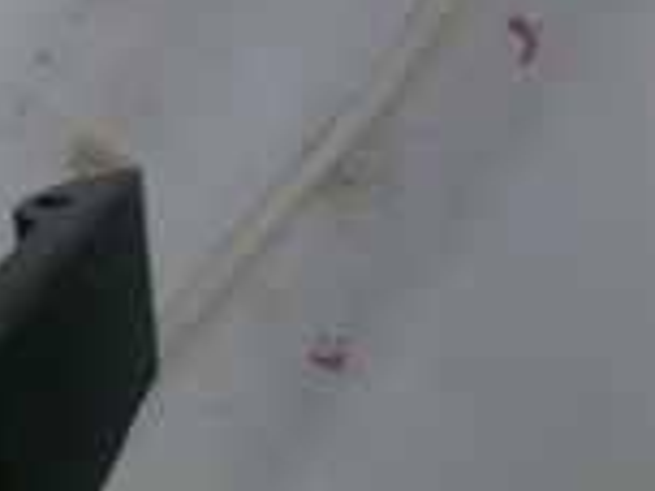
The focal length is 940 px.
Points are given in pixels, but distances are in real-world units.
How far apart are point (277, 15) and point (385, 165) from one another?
0.148 feet

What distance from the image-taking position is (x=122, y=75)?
9.38 inches

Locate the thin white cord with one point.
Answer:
(424,45)

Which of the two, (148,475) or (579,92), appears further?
(148,475)

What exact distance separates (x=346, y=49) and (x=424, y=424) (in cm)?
10.0

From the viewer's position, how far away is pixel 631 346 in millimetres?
234

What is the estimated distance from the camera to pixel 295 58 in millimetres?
229

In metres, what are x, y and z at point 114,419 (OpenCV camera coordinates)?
(-0.022, 0.018, 0.101)

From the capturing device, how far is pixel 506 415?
0.244 meters

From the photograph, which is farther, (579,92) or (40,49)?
(40,49)

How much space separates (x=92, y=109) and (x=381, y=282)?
0.086 meters

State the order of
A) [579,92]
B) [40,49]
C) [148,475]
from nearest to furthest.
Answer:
[579,92], [40,49], [148,475]

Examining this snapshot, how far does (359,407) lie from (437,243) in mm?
50

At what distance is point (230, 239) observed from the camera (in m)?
0.244

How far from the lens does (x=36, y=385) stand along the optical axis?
82 millimetres

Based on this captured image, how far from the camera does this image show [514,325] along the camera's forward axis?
23.7 centimetres

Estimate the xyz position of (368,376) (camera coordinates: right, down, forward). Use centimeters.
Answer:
(1.1, 3.5, 24.8)

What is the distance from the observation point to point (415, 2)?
0.221 m
